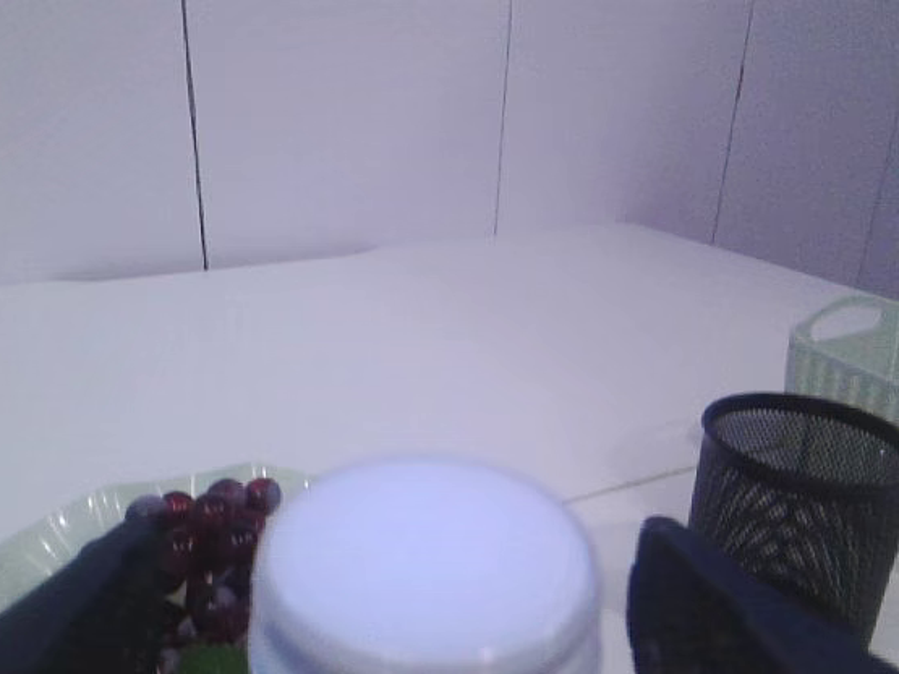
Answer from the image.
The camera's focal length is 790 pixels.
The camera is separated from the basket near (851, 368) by 40.3cm.
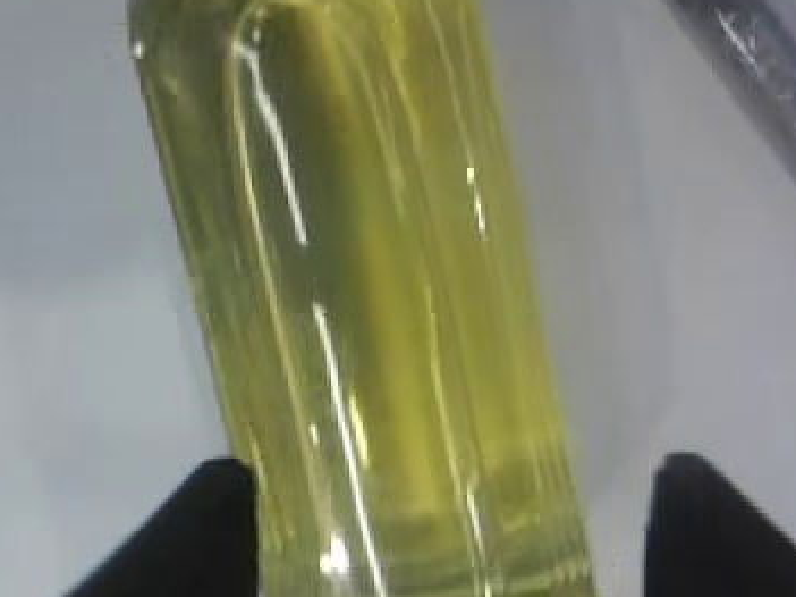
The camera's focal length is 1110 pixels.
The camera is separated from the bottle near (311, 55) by 17.7cm.
